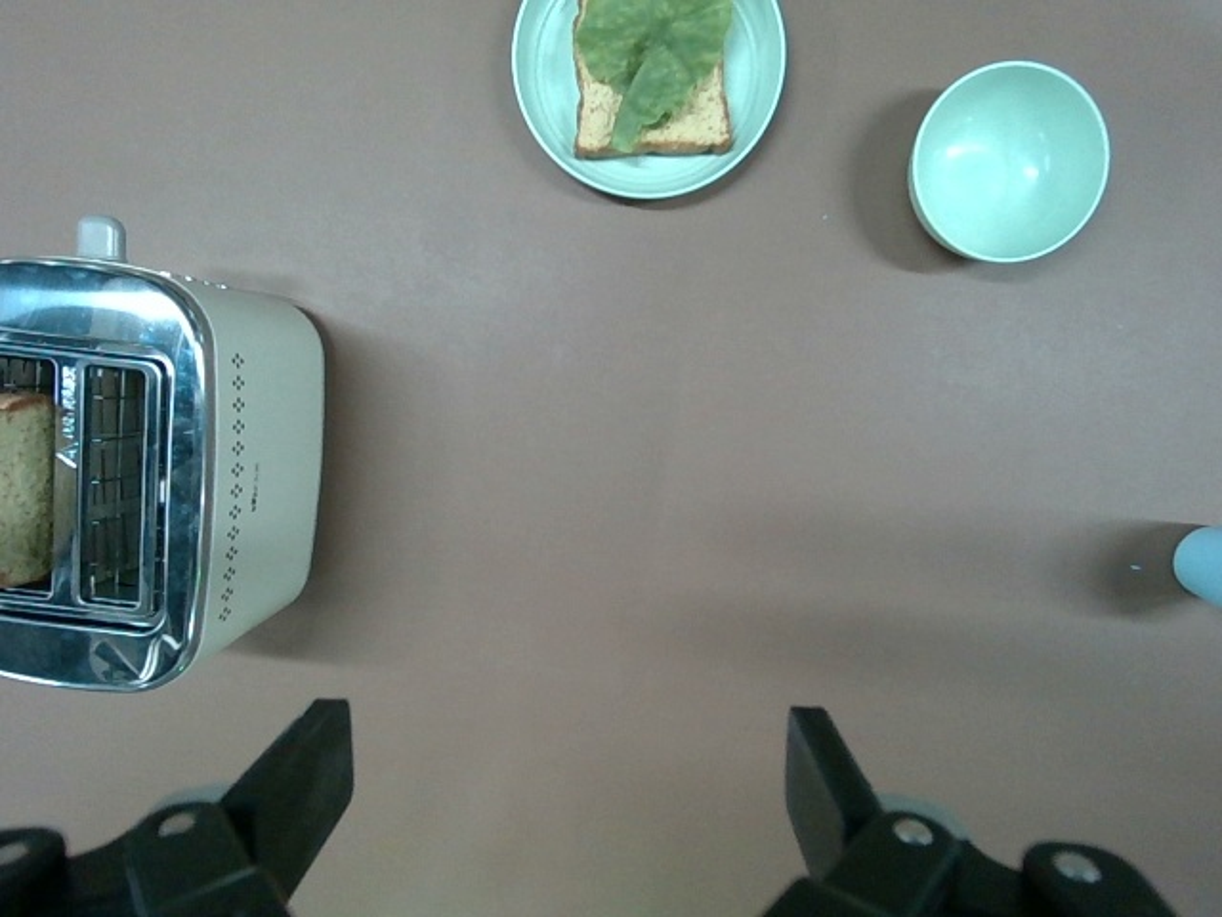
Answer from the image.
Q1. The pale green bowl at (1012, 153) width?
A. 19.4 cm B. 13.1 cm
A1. B. 13.1 cm

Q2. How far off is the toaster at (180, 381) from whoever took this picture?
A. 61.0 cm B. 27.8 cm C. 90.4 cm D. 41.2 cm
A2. D. 41.2 cm

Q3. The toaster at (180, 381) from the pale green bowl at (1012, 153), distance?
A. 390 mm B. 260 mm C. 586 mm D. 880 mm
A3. C. 586 mm

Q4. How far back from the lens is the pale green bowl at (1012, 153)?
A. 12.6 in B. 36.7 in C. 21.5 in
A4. C. 21.5 in

